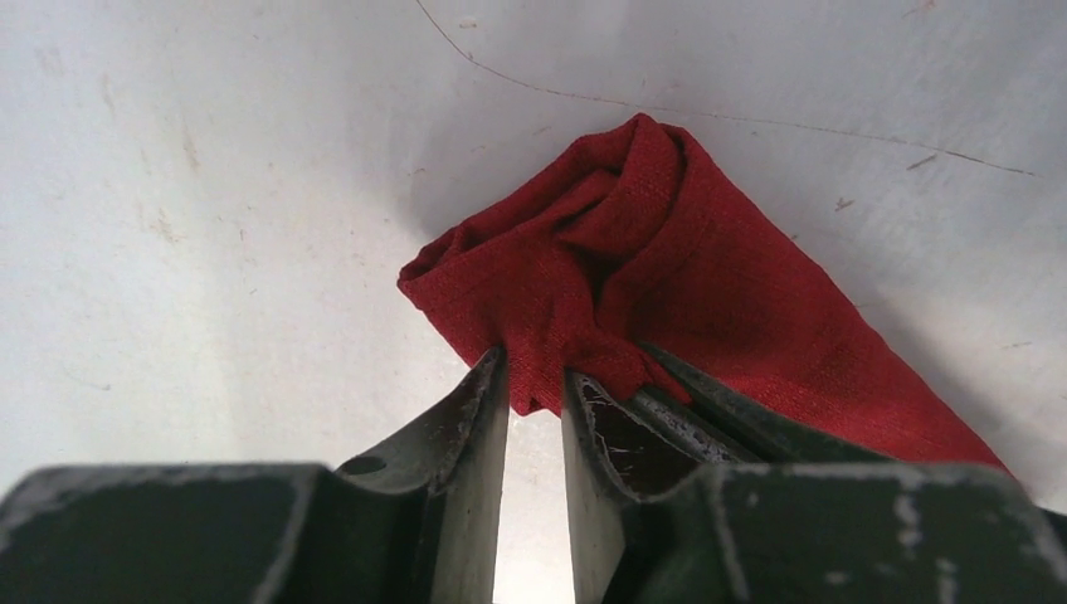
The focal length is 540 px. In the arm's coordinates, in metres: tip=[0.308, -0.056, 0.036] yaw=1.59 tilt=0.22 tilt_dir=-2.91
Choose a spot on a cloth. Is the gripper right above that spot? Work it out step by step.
Cloth: pixel (628, 252)
Spot straight below the gripper: (530, 368)
Offset right in the image ≈ 0.024 m
Offset up in the image ≈ 0.037 m
Image right, in the arm's axes = (cos(yaw), sin(yaw)) = (cos(1.59), sin(1.59)) = (-0.019, 1.000)
Image up, in the arm's axes = (-sin(yaw), cos(yaw)) = (-1.000, -0.019)
Move = offset right · image right + offset up · image up = 0.024 · (-0.019, 1.000) + 0.037 · (-1.000, -0.019) = (-0.037, 0.023) m
Goal = tip + move = (0.308, -0.056) + (-0.037, 0.023) = (0.271, -0.033) m
Distance to move = √((-0.037)² + 0.023²) = 0.044 m
Lined up (within 0.02 m)? 0.044 ≥ 0.02, so no
